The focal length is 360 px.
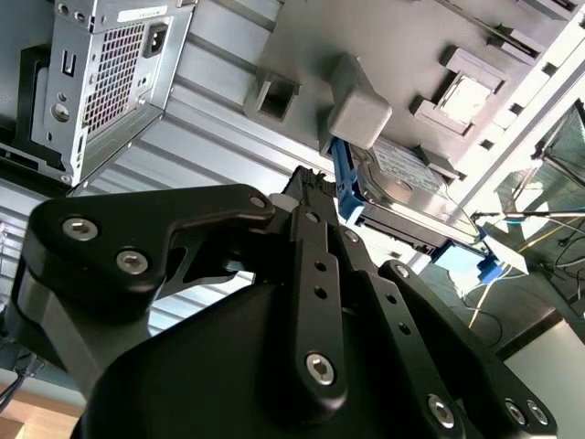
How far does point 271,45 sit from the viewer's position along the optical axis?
12.33 inches

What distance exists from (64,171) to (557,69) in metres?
0.397

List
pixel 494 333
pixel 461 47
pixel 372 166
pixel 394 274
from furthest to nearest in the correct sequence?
pixel 494 333 > pixel 461 47 > pixel 372 166 > pixel 394 274

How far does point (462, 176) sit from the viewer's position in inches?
14.96

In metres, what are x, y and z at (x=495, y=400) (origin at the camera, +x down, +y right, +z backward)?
(0.040, 0.045, -0.079)

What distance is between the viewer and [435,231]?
0.232 m

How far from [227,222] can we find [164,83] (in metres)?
0.278

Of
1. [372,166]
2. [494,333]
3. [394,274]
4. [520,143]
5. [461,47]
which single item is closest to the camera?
[394,274]

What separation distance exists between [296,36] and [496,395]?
0.303 m

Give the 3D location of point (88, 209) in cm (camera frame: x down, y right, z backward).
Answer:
(-0.2, -4.4, -7.7)

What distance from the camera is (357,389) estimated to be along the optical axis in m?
0.072

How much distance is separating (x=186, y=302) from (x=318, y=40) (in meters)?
0.368

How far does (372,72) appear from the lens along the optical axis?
31.9 cm

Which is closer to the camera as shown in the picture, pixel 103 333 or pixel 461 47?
pixel 103 333

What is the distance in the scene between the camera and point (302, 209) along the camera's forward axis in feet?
0.413

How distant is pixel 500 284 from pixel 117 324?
169.8 cm

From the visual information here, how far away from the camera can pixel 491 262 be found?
236mm

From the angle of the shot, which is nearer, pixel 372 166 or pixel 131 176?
pixel 372 166

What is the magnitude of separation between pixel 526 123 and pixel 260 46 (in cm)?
26.3

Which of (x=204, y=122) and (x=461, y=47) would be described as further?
(x=204, y=122)

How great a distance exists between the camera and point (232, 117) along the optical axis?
0.354m

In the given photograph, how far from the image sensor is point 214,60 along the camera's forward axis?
32.6 cm

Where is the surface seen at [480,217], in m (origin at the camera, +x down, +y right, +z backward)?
(-0.002, 0.685, -1.300)
